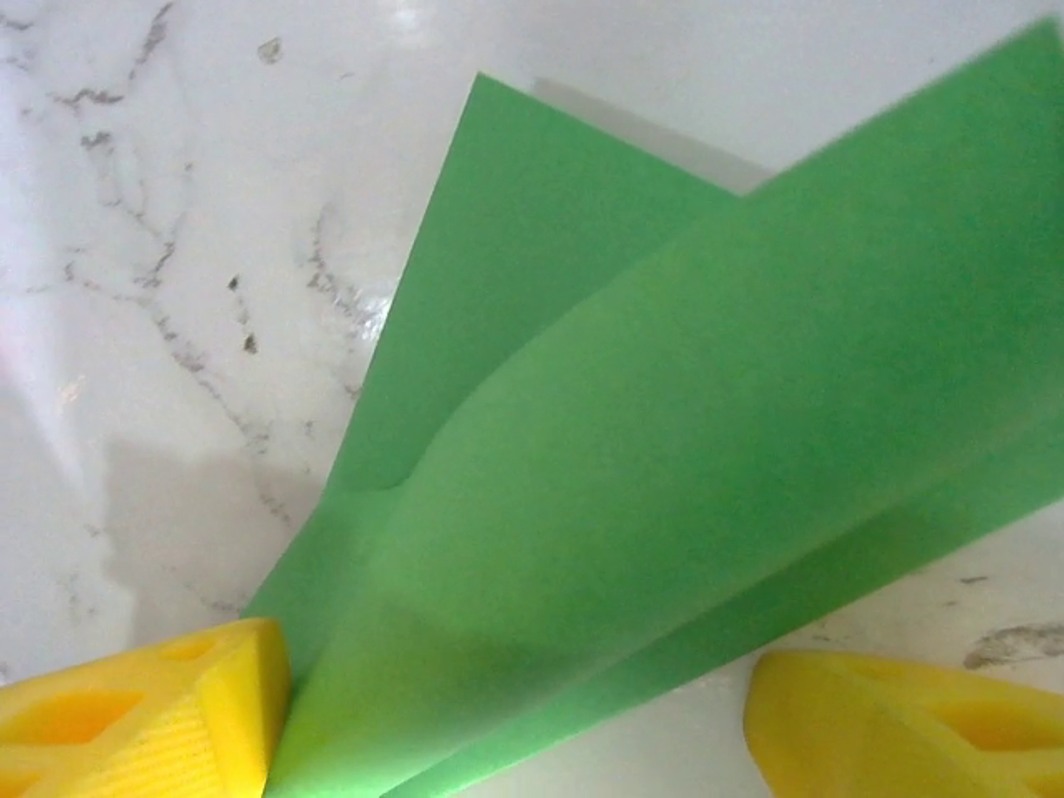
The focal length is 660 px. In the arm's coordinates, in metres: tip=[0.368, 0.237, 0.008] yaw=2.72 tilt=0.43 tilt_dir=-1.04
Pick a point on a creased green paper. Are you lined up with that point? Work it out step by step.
Creased green paper: pixel (710, 441)
Where the gripper would land: (535, 656)
Gap right in the picture ≈ 0.024 m
Gap up in the picture ≈ 0.037 m
Picture right, in the arm's axes = (cos(yaw), sin(yaw)) = (cos(2.72), sin(2.72)) = (-0.912, 0.409)
Picture up, in the arm's axes = (-sin(yaw), cos(yaw)) = (-0.409, -0.912)
Move = gap right * picture right + gap up * picture up = 0.024 * (-0.912, 0.409) + 0.037 * (-0.409, -0.912) = (-0.037, -0.024) m
New position = tip + move = (0.368, 0.237) + (-0.037, -0.024) = (0.331, 0.213) m
Length of the move = sqrt((-0.037)^2 + (-0.024)^2) = 0.044 m
Lined up (within 0.02 m)? 0.044 >= 0.02, so no
